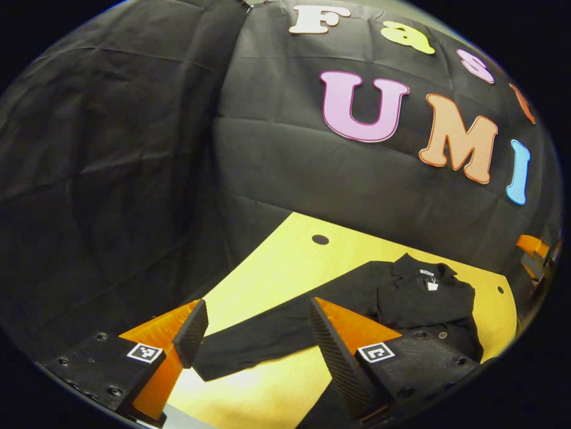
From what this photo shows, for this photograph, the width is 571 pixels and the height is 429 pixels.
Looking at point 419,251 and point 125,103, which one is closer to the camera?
point 125,103

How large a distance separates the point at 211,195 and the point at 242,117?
1.364 feet

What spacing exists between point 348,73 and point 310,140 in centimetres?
36.1

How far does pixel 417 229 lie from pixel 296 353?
0.668 m

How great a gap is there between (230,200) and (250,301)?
651 millimetres

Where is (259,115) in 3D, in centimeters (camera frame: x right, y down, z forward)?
(-9.4, -45.7, 72.4)

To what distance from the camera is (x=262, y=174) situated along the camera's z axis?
31.65 inches

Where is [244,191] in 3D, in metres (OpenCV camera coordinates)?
(-0.175, -0.112, 0.856)

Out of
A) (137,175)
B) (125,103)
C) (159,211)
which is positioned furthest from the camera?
(159,211)

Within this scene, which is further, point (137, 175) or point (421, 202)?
point (421, 202)

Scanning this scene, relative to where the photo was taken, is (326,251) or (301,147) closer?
(326,251)

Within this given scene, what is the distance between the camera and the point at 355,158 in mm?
669

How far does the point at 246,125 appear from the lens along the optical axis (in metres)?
0.754

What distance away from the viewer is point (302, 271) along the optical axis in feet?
1.396

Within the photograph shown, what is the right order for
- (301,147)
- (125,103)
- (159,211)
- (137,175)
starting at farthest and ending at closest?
1. (301,147)
2. (159,211)
3. (137,175)
4. (125,103)

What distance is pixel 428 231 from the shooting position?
2.101 feet

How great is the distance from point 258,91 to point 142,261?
84.9cm

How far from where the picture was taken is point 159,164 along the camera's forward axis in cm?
51.2

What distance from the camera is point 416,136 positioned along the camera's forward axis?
1.837ft

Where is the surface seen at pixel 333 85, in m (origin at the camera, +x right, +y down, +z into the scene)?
(0.201, -0.544, 0.596)

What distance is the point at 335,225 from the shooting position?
0.668 metres

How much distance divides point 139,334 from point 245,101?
90.1 cm

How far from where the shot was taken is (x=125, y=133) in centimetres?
35.9
